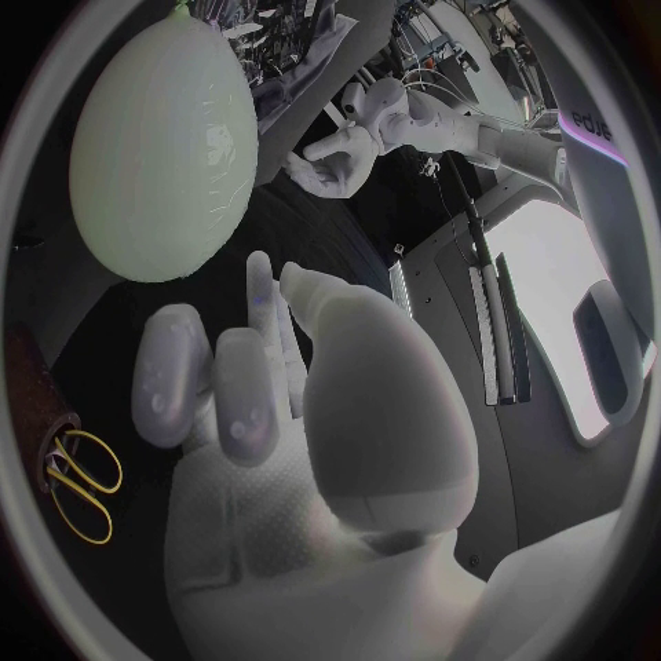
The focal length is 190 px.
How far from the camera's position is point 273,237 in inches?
40.27

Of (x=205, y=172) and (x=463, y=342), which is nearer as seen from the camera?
(x=205, y=172)

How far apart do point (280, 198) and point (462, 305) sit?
1.844 meters

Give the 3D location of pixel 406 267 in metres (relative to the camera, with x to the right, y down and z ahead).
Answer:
(1.246, -0.751, 2.595)

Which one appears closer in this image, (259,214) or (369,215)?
(259,214)

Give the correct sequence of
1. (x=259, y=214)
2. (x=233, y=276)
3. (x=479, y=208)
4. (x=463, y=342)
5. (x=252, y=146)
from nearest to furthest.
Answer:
1. (x=252, y=146)
2. (x=233, y=276)
3. (x=259, y=214)
4. (x=463, y=342)
5. (x=479, y=208)

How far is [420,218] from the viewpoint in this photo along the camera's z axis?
94.16 inches

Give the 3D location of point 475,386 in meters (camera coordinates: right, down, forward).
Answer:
(1.178, 0.355, 1.137)

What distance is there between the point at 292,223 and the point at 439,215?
2.344 m

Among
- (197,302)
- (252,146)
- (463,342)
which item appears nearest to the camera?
(252,146)

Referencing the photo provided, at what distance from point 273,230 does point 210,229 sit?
1.065 m

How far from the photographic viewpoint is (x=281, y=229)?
1111 millimetres

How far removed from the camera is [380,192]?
2.349m

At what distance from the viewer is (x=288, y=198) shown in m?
1.321

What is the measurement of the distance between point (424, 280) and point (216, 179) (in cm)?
252.5

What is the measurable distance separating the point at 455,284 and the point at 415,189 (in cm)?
129.3

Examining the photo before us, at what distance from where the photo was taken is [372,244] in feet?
9.283

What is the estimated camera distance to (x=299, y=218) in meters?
1.345

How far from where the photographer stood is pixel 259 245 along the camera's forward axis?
91.3cm

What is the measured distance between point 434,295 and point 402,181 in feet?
4.590

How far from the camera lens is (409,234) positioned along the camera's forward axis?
2585 mm

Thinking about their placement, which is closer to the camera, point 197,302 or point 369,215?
point 197,302

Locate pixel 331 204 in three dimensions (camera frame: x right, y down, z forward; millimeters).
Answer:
(75, -1192, 2014)
